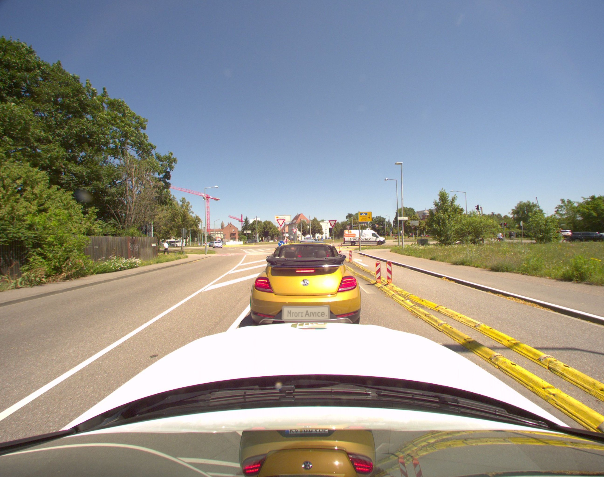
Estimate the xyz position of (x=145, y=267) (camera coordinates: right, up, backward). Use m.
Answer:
(-10.59, -1.96, -14.93)

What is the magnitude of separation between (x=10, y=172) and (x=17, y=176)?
269 millimetres

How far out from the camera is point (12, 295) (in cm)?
722

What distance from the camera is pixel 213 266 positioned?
14.3 meters

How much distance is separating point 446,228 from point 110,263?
2775cm

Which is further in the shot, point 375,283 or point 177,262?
point 177,262

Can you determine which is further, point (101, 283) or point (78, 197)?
point (78, 197)

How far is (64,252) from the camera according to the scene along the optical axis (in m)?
9.99

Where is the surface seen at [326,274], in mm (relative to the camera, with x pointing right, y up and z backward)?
(318, -573, -3551)

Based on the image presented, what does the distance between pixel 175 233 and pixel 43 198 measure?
32070mm

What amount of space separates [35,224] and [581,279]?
21.7 m

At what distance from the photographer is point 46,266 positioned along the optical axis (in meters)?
9.71

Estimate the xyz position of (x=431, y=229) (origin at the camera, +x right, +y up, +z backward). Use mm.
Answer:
(13096, 754, -23616)

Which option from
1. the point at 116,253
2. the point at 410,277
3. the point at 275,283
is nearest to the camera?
the point at 275,283

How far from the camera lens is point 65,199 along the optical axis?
41.3 ft

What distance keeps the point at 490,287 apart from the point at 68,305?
11.4 metres

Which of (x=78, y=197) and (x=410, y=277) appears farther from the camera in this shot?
(x=78, y=197)

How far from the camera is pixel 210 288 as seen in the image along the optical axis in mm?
7414

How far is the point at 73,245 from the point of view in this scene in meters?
11.1

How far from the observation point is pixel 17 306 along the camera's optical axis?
6.18m

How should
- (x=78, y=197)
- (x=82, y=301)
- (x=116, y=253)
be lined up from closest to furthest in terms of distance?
(x=82, y=301) < (x=116, y=253) < (x=78, y=197)

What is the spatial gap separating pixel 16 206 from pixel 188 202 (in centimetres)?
2867

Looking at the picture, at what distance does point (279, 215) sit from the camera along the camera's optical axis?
84.2ft
